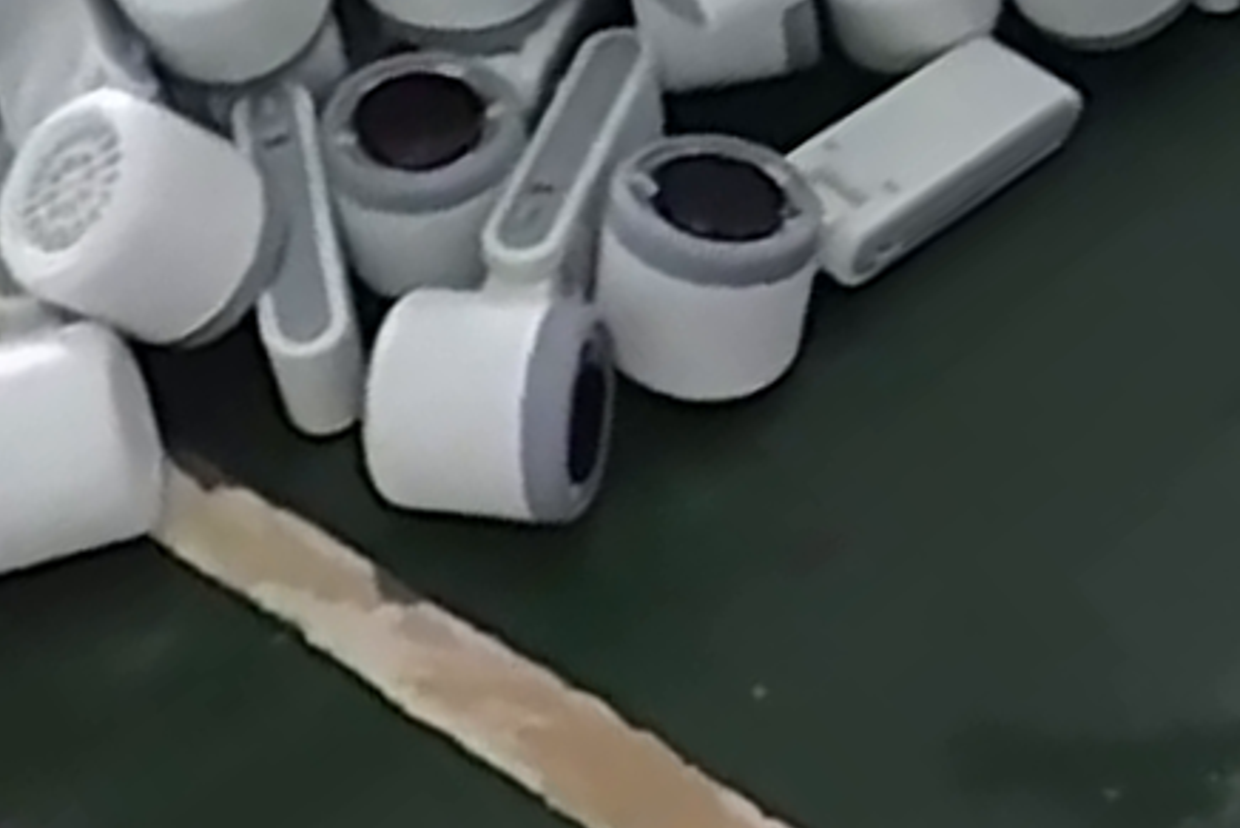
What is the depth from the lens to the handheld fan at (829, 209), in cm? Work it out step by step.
Edges: (616, 367), (1005, 45)
Actual size parallel to the image plane ≈ 14.5 cm
Size in the image = √((1005 - 616)² + (367 - 45)²) = 505 px
Focal length ≈ 2180 px
Depth = focal length · actual size / size in the image = 2180 · 14.5 / 505 = 62.6 cm
